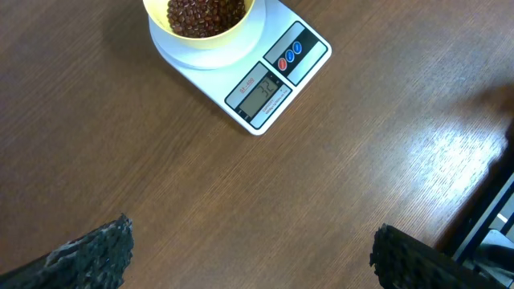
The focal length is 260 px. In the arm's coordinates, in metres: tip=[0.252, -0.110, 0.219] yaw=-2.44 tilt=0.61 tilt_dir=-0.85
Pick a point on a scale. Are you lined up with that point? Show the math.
Scale: at (252, 75)
Spot straight below the gripper: (259, 200)
Offset right in the image: about -0.008 m
Offset up in the image: about 0.152 m
Image right, in the arm's axes = (cos(yaw), sin(yaw)) = (cos(-2.44), sin(-2.44)) = (-0.764, -0.645)
Image up, in the arm's axes = (-sin(yaw), cos(yaw)) = (0.645, -0.764)
Move = offset right * image right + offset up * image up = -0.008 * (-0.764, -0.645) + 0.152 * (0.645, -0.764) = (0.104, -0.111) m
Target = tip + move = (0.252, -0.110) + (0.104, -0.111) = (0.356, -0.221) m
Distance to move = sqrt(0.104^2 + (-0.111)^2) = 0.152 m
Lined up (within 0.02 m)? 0.152 >= 0.02, so no
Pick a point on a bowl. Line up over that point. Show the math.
Bowl: at (211, 42)
Spot straight below the gripper: (259, 200)
Offset right in the image: about -0.049 m
Offset up in the image: about 0.166 m
Image right, in the arm's axes = (cos(yaw), sin(yaw)) = (cos(-2.44), sin(-2.44)) = (-0.764, -0.645)
Image up, in the arm's axes = (-sin(yaw), cos(yaw)) = (0.645, -0.764)
Move = offset right * image right + offset up * image up = -0.049 * (-0.764, -0.645) + 0.166 * (0.645, -0.764) = (0.145, -0.095) m
Target = tip + move = (0.252, -0.110) + (0.145, -0.095) = (0.397, -0.205) m
Distance to move = sqrt(0.145^2 + (-0.095)^2) = 0.173 m
Lined up to begin with (within 0.02 m)? 0.173 >= 0.02, so no
